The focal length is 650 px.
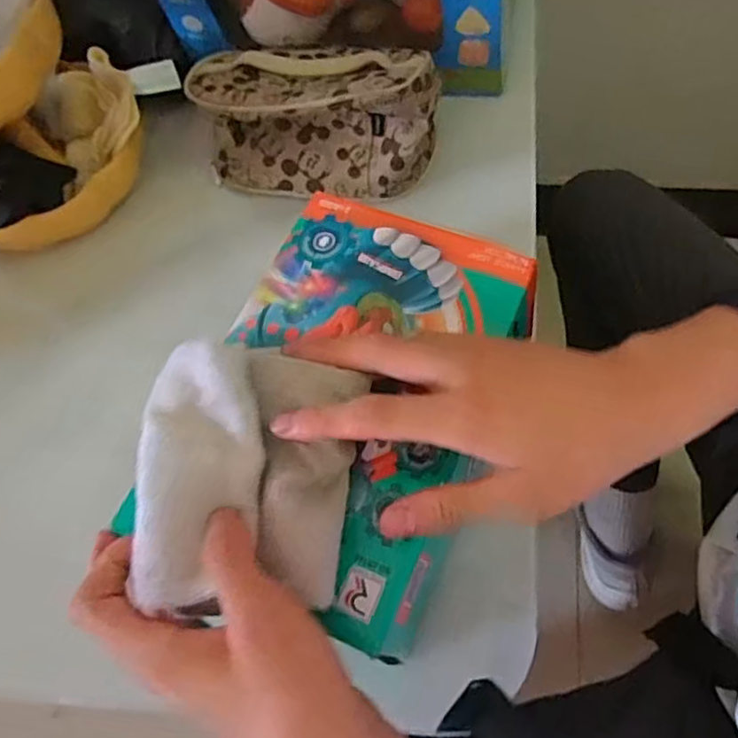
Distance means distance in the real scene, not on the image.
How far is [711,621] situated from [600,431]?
0.815 feet

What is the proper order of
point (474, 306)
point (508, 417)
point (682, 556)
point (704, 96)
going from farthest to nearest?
point (704, 96)
point (682, 556)
point (474, 306)
point (508, 417)

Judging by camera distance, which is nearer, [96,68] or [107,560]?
[107,560]

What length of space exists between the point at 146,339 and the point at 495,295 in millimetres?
311

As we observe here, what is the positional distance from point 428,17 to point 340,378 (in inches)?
14.98

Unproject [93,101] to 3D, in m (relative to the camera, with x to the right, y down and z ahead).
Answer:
(-0.235, -0.233, 0.579)

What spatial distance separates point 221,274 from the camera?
567 mm

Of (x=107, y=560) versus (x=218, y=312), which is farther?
(x=218, y=312)

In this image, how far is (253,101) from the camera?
19.63 inches

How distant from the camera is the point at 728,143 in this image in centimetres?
93.0

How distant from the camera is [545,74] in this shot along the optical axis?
953 mm

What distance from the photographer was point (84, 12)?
0.604 meters

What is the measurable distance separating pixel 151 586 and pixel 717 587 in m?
0.371

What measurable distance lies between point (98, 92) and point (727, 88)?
2.709 ft

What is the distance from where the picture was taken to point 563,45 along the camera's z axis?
0.903m

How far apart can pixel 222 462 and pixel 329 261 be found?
142 millimetres

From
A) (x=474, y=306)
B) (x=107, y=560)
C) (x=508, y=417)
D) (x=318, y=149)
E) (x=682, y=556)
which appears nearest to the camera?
(x=508, y=417)

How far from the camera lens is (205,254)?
573mm

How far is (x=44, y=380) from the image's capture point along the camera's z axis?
1.819 ft

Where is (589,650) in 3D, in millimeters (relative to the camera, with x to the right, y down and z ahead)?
(301, 376, 890)

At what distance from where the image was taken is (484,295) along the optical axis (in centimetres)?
36.7

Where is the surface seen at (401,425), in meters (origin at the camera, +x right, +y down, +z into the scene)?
(0.015, 0.023, 0.285)

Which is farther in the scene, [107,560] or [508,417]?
[107,560]
